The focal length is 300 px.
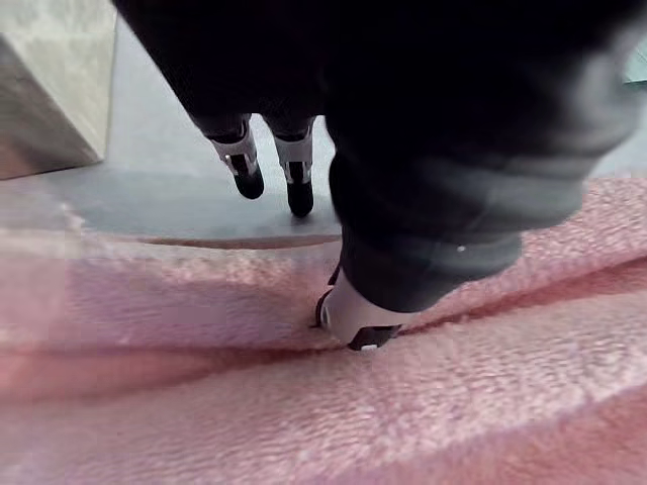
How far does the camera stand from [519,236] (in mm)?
62

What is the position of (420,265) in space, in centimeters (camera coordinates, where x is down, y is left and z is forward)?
(0.3, -1.7, 5.9)

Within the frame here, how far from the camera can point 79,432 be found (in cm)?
10.6

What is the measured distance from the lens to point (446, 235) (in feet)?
0.18

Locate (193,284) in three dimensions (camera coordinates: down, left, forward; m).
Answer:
(0.013, 0.054, 0.117)

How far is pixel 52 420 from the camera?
4.29 inches

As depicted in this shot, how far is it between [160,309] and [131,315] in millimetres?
13

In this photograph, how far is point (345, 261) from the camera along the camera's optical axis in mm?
74

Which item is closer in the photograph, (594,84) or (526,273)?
(594,84)

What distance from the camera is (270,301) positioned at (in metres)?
0.11

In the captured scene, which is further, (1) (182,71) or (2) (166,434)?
(2) (166,434)

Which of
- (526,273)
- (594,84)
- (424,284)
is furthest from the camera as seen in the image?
(526,273)

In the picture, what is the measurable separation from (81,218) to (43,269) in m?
0.03

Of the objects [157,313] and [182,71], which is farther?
[157,313]

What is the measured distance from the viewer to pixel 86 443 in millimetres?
102

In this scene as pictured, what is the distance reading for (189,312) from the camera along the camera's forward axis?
11.5cm

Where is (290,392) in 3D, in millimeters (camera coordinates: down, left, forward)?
(44, 13, 95)

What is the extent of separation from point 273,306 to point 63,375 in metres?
0.09

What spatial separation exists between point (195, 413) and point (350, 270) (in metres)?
0.08

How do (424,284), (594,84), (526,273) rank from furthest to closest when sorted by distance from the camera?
(526,273) → (424,284) → (594,84)

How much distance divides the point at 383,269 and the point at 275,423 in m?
0.06

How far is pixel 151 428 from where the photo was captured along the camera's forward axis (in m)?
0.10
